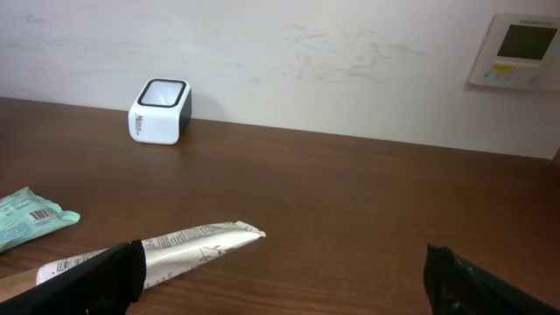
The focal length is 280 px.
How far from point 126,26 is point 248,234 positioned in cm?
51.4

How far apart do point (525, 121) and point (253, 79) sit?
570 millimetres

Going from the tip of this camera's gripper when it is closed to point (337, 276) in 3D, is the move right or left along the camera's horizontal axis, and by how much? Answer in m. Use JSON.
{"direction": "right", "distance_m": 0.063}

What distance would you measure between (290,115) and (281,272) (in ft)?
1.271

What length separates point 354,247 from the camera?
33.9cm

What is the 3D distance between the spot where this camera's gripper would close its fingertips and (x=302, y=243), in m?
0.254

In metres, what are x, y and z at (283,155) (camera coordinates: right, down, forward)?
(0.010, -0.002, 0.529)

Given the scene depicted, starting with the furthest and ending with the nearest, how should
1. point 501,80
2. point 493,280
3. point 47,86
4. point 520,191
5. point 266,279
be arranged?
point 47,86 → point 501,80 → point 520,191 → point 266,279 → point 493,280

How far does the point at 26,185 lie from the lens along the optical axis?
38.8 centimetres

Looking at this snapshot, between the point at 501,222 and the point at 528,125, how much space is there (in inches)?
12.26

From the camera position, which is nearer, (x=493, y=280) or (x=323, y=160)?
(x=493, y=280)

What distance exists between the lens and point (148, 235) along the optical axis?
0.327m

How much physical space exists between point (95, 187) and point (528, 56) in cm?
76.2

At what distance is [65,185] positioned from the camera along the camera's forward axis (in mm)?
395

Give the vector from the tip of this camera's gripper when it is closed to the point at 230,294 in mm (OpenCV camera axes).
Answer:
(-45, 97, 176)

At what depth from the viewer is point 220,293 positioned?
27.1 cm

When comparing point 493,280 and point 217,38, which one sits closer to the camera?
point 493,280

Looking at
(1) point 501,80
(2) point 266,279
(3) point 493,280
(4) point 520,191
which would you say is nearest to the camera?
(3) point 493,280

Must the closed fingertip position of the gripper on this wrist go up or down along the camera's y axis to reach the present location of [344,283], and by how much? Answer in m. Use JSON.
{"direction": "down", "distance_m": 0.097}

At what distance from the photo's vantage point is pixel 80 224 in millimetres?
333

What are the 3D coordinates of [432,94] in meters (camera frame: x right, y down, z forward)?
(0.315, -0.127, 0.573)

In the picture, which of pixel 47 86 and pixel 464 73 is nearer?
pixel 464 73

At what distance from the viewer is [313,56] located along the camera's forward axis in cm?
56.0

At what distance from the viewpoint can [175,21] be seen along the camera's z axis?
0.551 m

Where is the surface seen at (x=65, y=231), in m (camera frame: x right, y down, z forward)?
(-0.243, 0.086, 0.321)

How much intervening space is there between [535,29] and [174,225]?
0.675 metres

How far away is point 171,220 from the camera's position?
353 millimetres
